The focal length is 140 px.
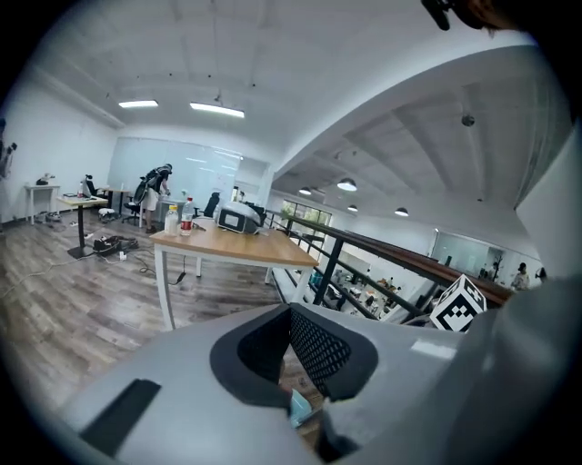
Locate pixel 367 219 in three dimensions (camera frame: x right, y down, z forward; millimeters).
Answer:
(4185, -820, 6910)

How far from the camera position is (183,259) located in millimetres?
1797

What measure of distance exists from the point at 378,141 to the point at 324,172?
309.2cm

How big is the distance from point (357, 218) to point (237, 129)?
720.4 centimetres

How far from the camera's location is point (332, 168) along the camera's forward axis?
17.248 ft

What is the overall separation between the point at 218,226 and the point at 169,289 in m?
0.911

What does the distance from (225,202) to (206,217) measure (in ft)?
8.188

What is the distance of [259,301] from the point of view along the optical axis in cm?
144.8

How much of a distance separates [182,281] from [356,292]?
750.8 cm

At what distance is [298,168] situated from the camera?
243.75 inches

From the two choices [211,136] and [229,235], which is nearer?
[229,235]

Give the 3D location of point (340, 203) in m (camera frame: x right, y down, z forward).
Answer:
(2.639, -1.627, 7.000)

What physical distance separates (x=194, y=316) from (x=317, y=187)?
6.895m

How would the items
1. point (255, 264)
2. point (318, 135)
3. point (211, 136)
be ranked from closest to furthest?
point (255, 264) < point (318, 135) < point (211, 136)

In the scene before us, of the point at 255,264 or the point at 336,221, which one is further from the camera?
the point at 336,221

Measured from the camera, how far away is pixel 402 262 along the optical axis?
1.869 ft

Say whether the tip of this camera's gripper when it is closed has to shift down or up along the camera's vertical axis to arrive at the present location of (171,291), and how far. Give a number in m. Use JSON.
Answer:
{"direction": "down", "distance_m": 0.545}

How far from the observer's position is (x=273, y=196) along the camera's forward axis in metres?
6.867

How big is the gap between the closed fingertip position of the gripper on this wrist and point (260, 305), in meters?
1.509

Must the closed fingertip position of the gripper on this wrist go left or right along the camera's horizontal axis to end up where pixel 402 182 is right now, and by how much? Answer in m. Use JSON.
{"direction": "right", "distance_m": 4.236}

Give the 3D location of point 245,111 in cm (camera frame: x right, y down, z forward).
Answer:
(-122.3, -336.0, 290.5)

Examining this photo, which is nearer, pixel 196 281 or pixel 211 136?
pixel 196 281

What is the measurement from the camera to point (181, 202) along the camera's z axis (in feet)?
8.767

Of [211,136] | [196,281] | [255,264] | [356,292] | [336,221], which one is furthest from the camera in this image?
[336,221]

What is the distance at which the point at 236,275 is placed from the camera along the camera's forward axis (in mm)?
1853

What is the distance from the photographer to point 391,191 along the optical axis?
5258 mm

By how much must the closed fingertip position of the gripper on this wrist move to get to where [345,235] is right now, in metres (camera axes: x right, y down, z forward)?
(0.399, -0.043, 0.885)
